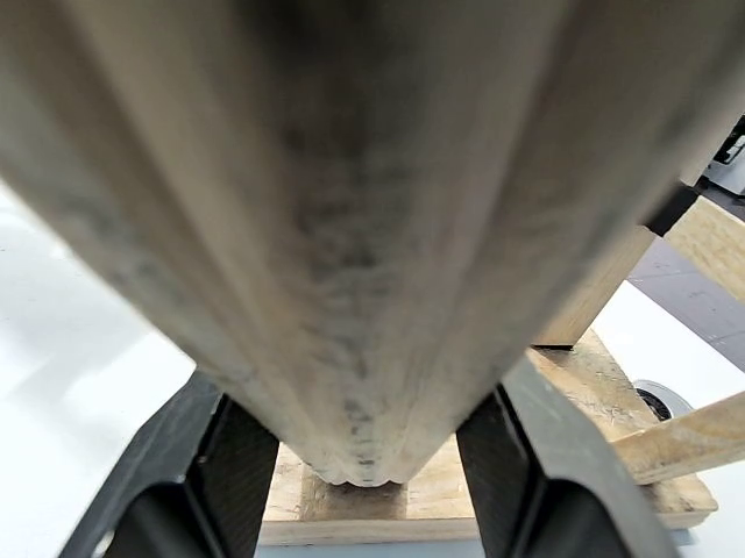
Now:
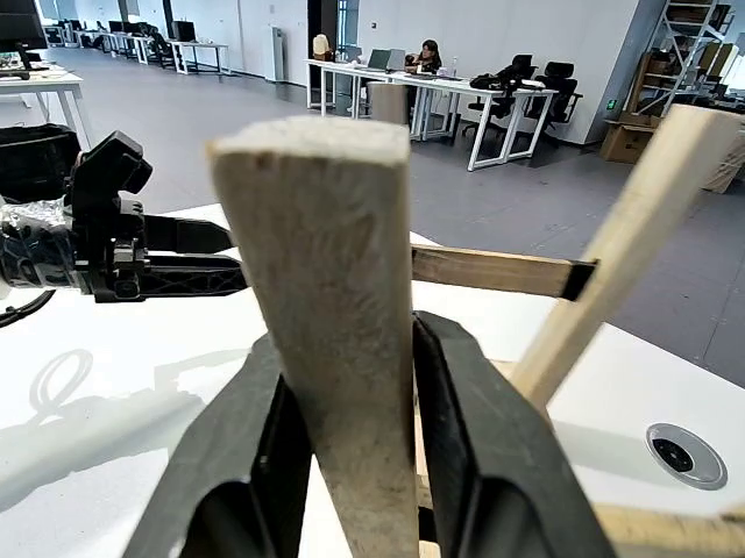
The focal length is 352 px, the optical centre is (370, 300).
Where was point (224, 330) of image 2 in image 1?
hidden
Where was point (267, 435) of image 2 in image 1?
on the gripper
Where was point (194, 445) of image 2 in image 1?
on the gripper
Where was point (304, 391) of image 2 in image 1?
on the gripper
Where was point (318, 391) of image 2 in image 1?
moved
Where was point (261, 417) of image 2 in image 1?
on the gripper
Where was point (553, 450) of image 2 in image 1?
on the gripper
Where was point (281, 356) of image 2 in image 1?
on the gripper
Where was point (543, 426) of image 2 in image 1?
on the gripper
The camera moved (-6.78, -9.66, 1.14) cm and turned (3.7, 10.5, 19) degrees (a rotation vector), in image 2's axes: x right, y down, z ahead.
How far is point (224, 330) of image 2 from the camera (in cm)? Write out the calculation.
In image 1: hidden, so can't triangulate
Estimated depth ≈ 37.5 cm
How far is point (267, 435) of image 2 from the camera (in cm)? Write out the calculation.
In image 1: it moves with the camera, so can't triangulate
Estimated depth ≈ 6.0 cm
